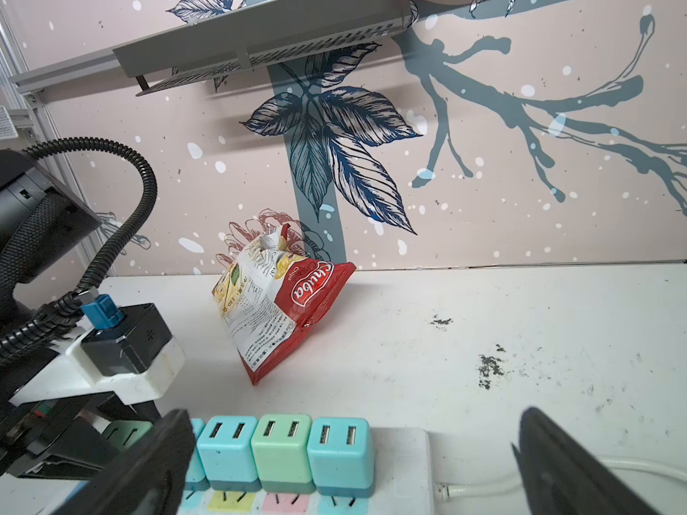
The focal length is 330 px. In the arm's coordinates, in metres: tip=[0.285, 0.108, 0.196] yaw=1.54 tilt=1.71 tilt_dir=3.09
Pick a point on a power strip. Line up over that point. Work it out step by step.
Power strip: pixel (400, 506)
Going straight down, the gripper lands: below the picture
Offset right in the picture ≈ 0.012 m
Offset up in the picture ≈ 0.079 m
Picture right, in the arm's axes = (cos(yaw), sin(yaw)) = (cos(1.54), sin(1.54)) = (0.031, 1.000)
Picture up, in the arm's axes = (-sin(yaw), cos(yaw)) = (-1.000, 0.031)
Move = offset right * picture right + offset up * picture up = 0.012 * (0.031, 1.000) + 0.079 * (-1.000, 0.031) = (-0.079, 0.014) m
Goal = tip + move = (0.285, 0.108) + (-0.079, 0.014) = (0.206, 0.122) m
Length of the move = sqrt((-0.079)^2 + 0.014^2) = 0.080 m
Lined up before the move (within 0.02 m)? 0.080 >= 0.02, so no
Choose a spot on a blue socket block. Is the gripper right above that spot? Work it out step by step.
Blue socket block: pixel (342, 455)
Going straight down, the gripper lands: below the picture
Offset right in the picture ≈ -0.022 m
Offset up in the picture ≈ 0.082 m
Picture right, in the arm's axes = (cos(yaw), sin(yaw)) = (cos(1.54), sin(1.54)) = (0.031, 1.000)
Picture up, in the arm's axes = (-sin(yaw), cos(yaw)) = (-1.000, 0.031)
Move = offset right * picture right + offset up * picture up = -0.022 * (0.031, 1.000) + 0.082 * (-1.000, 0.031) = (-0.083, -0.019) m
Goal = tip + move = (0.285, 0.108) + (-0.083, -0.019) = (0.202, 0.089) m
Length of the move = sqrt((-0.083)^2 + (-0.019)^2) = 0.085 m
Lined up (within 0.02 m)? 0.085 >= 0.02, so no
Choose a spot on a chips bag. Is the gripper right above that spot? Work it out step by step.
Chips bag: pixel (276, 292)
Going straight down, the gripper lands: below the picture
Offset right in the picture ≈ -0.121 m
Offset up in the picture ≈ 0.332 m
Picture right, in the arm's axes = (cos(yaw), sin(yaw)) = (cos(1.54), sin(1.54)) = (0.031, 1.000)
Picture up, in the arm's axes = (-sin(yaw), cos(yaw)) = (-1.000, 0.031)
Move = offset right * picture right + offset up * picture up = -0.121 * (0.031, 1.000) + 0.332 * (-1.000, 0.031) = (-0.336, -0.111) m
Goal = tip + move = (0.285, 0.108) + (-0.336, -0.111) = (-0.051, -0.003) m
Length of the move = sqrt((-0.336)^2 + (-0.111)^2) = 0.354 m
Lined up (within 0.02 m)? 0.354 >= 0.02, so no
